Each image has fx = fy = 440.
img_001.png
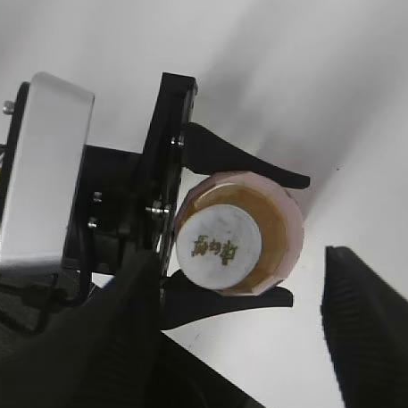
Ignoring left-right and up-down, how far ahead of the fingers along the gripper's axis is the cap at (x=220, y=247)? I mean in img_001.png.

Around 3.8 centimeters

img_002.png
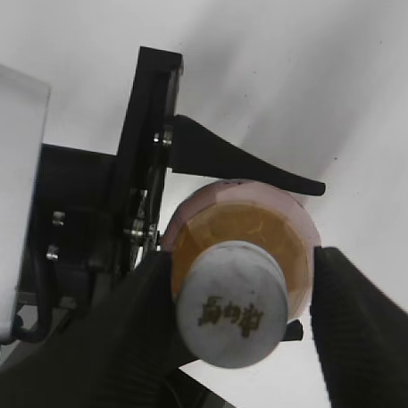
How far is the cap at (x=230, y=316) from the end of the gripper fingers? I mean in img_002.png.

Around 1.1 centimeters

